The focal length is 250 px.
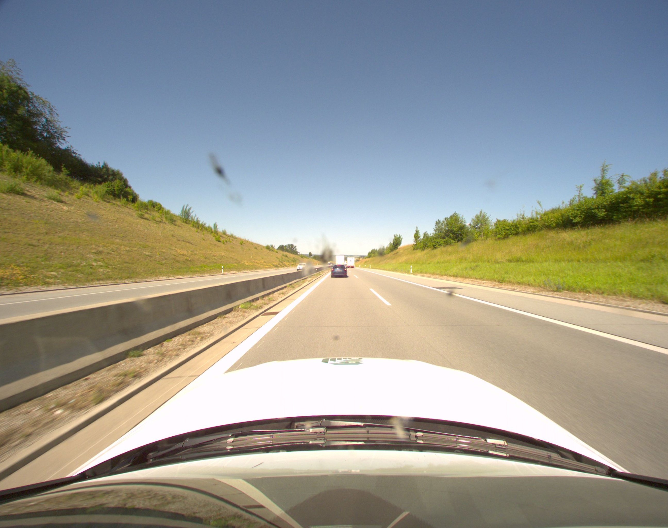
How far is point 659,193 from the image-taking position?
14.2 m

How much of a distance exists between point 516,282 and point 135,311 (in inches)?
714

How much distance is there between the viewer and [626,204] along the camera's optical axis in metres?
15.6

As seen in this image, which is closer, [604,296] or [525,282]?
[604,296]

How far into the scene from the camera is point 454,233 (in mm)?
44584

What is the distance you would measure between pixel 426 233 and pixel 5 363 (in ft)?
235

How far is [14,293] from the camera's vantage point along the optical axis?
41.2ft

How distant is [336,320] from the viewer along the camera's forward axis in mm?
6646

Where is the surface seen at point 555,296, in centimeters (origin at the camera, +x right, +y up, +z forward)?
(970, -152, 1118)

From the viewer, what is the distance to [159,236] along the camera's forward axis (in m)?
39.8

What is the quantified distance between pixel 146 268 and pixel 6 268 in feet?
34.9

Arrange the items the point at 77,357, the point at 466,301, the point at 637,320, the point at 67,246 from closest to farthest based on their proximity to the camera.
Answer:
1. the point at 77,357
2. the point at 637,320
3. the point at 466,301
4. the point at 67,246

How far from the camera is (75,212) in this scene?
31101 mm

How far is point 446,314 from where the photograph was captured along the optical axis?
23.7 ft

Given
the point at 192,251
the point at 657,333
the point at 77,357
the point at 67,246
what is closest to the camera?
the point at 77,357

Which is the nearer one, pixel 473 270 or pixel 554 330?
pixel 554 330

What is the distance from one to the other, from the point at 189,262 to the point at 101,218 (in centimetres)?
1310

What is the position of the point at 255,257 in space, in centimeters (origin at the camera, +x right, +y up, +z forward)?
(-2208, 129, 6640)

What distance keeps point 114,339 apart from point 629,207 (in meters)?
25.4

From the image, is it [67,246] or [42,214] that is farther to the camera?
[42,214]

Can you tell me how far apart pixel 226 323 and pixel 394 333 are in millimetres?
4159

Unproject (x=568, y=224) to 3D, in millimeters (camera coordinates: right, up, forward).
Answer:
(19278, 3184, 20987)

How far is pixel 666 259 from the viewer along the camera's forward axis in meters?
10.4
